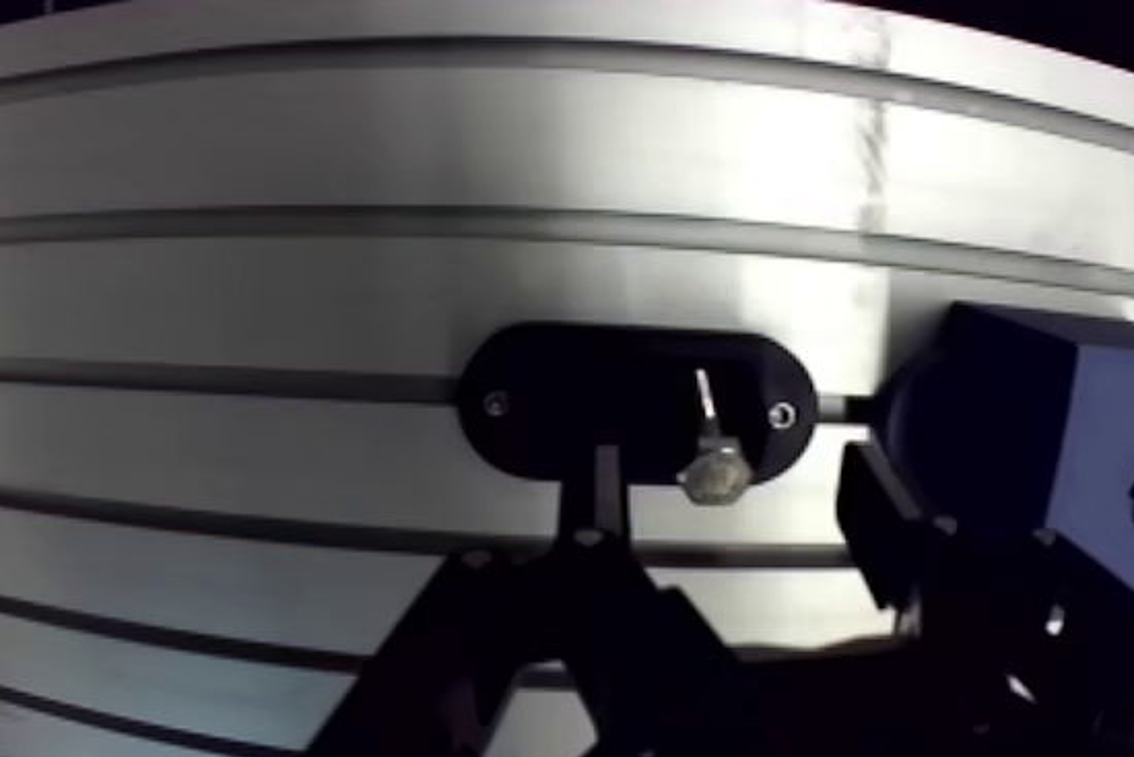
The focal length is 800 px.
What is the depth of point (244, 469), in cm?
23.7
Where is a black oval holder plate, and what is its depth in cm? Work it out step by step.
Pixel: (572, 386)
Edges: (456, 397), (817, 412)
Size in pixels = √((817 − 456)² + (412 − 397)²) = 361 px
Actual size ≈ 10.4 cm
Depth = focal length × actual size / size in pixels = 800 × 10.4 / 361 = 23.0 cm
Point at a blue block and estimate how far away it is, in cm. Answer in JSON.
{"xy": [1066, 419], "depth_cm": 16.6}
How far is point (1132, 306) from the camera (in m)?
0.230
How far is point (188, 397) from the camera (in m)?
0.231
